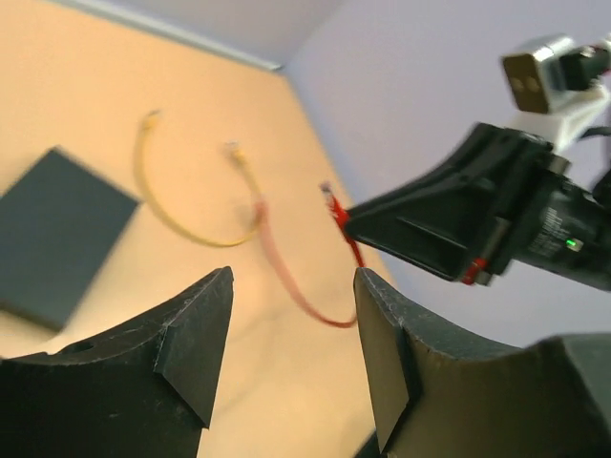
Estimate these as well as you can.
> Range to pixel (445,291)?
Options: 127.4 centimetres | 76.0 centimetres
76.0 centimetres
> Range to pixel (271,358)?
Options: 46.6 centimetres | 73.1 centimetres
46.6 centimetres
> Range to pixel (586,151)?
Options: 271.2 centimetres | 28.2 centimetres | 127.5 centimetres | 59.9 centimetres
59.9 centimetres
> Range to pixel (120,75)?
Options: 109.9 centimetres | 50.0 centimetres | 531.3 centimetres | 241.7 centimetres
50.0 centimetres
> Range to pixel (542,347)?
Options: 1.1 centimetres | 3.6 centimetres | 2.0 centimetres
3.6 centimetres
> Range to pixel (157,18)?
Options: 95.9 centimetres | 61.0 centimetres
61.0 centimetres
